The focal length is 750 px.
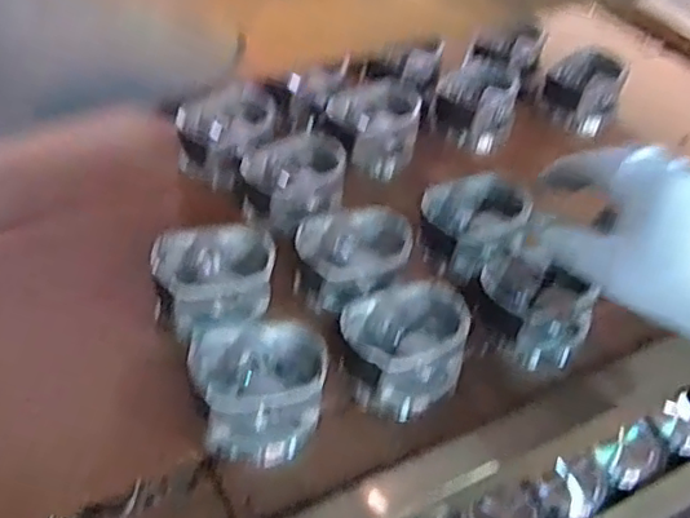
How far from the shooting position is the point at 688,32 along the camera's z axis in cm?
79.1

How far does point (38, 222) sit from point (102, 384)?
0.16 meters

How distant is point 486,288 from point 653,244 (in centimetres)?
13.1

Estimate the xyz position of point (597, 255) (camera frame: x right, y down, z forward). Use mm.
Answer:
(131, -2, 391)

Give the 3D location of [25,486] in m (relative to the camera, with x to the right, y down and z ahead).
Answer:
(-0.170, 0.121, 0.394)

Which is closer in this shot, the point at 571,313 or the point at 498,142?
the point at 571,313

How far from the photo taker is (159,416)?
0.43 m

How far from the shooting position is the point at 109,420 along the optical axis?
427mm

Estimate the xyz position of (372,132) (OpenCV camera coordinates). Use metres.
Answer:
(0.023, -0.104, 0.613)

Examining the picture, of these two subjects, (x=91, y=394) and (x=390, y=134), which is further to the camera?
(x=390, y=134)

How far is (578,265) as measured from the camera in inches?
15.66

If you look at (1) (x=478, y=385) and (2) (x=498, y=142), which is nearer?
(1) (x=478, y=385)

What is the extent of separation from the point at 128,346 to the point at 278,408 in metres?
0.12

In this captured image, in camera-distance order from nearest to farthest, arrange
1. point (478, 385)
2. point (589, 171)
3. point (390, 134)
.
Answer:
point (589, 171), point (478, 385), point (390, 134)

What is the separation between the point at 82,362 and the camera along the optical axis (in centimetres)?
45.0

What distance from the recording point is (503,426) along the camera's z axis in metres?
0.41

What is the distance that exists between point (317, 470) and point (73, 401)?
14.7 cm

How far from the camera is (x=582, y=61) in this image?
0.69 meters

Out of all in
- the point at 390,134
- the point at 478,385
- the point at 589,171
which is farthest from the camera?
the point at 390,134

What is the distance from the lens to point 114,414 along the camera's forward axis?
0.43 metres

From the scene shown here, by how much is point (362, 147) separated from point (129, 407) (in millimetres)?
283

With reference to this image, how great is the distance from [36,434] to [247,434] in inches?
4.61

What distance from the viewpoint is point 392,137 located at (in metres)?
0.61
